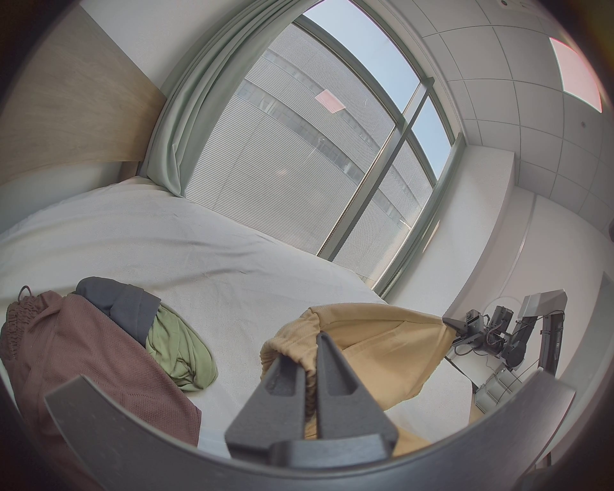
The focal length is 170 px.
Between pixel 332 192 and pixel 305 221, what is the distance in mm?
351

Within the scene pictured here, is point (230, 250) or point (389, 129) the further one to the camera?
point (389, 129)

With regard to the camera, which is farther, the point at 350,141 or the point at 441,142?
the point at 441,142

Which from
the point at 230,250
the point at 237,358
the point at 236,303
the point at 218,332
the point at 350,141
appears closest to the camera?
the point at 237,358

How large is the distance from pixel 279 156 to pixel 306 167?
239 millimetres

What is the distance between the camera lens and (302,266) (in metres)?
0.990

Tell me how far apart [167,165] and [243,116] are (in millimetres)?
591

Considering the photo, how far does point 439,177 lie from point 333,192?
1700mm

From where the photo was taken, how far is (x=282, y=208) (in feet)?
4.280

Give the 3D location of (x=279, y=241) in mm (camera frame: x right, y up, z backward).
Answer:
(-201, 29, -1198)

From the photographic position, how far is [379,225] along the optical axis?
1.707 m

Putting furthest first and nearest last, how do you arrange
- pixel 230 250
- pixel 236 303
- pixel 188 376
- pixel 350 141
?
pixel 350 141, pixel 230 250, pixel 236 303, pixel 188 376

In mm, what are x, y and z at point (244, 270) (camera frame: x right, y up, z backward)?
(-222, -90, -567)

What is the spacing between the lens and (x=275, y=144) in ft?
3.540

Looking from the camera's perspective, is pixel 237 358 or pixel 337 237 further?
pixel 337 237

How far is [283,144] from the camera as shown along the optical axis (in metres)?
1.099

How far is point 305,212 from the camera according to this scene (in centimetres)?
140.7

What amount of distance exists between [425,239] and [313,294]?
1.901 m

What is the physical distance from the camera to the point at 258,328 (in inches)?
14.43

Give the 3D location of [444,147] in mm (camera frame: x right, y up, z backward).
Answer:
(1985, 1417, -1717)

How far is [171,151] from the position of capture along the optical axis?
65.1cm

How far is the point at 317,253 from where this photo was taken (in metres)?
1.637

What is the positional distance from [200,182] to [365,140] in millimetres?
1441
